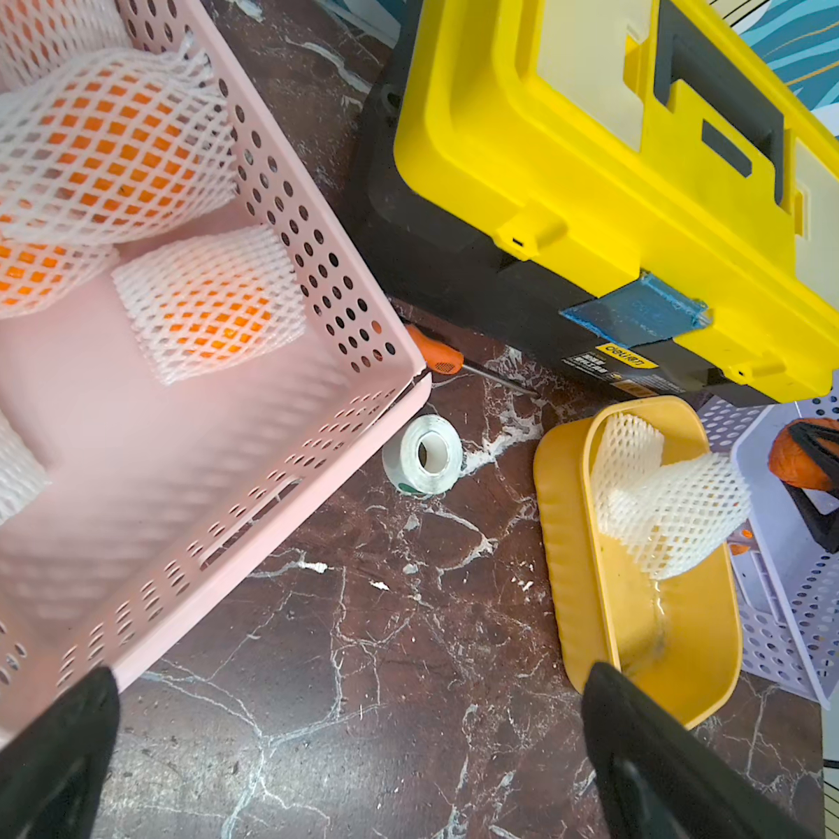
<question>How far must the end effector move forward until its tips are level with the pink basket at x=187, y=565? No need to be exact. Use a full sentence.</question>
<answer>The gripper's remaining advance to be level with the pink basket at x=187, y=565 is 0.12 m.</answer>
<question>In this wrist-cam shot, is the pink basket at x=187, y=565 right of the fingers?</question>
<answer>no</answer>
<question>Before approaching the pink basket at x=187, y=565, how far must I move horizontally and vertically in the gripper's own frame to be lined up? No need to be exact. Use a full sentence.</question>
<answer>Aligning the claw with the pink basket at x=187, y=565 in the gripper's frame takes 0.08 m left and 0.09 m down.</answer>
